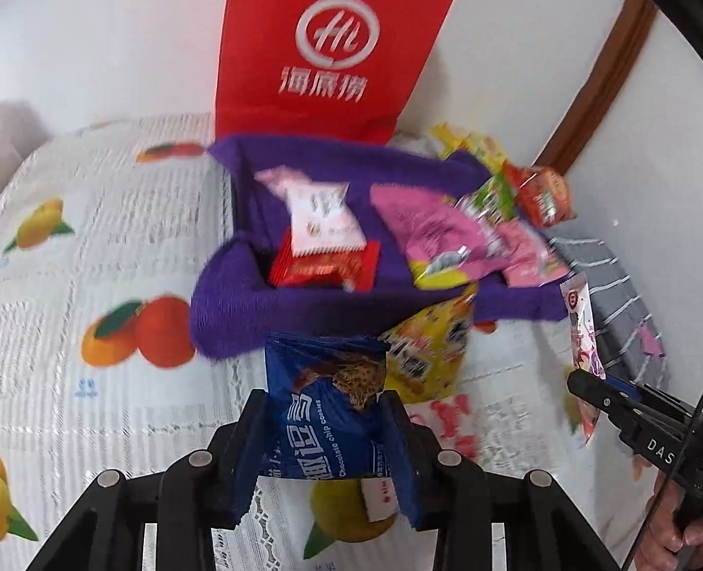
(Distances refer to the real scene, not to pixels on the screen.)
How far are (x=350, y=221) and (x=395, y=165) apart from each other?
0.547 ft

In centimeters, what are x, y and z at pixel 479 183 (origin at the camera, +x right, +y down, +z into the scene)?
(17.3, -14.0, 38.9)

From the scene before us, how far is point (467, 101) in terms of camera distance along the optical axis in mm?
477

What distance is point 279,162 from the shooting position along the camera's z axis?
0.293 metres

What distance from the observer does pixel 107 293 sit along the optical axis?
0.562ft

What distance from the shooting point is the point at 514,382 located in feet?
0.758

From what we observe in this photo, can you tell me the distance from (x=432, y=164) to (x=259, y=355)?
311 mm

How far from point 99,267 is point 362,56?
320 millimetres

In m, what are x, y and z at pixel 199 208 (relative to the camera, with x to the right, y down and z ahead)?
(-0.127, -0.068, 0.243)

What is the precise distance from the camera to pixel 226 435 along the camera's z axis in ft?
0.259

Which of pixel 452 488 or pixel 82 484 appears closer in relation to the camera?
pixel 452 488

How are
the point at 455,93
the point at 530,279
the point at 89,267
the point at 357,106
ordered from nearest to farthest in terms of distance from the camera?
the point at 89,267 < the point at 530,279 < the point at 357,106 < the point at 455,93

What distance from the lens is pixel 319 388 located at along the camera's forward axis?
10.5 cm

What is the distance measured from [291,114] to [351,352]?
308 millimetres

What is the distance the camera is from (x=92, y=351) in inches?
5.71

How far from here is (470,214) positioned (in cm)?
24.7

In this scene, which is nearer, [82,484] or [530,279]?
[82,484]

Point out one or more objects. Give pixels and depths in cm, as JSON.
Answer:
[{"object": "blue chocolate-chip cookie packet", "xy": [324, 388], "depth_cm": 10.5}, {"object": "fruit-print tablecloth", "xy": [71, 321], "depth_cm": 15.0}, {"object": "red paper bag", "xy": [329, 53], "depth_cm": 26.6}]
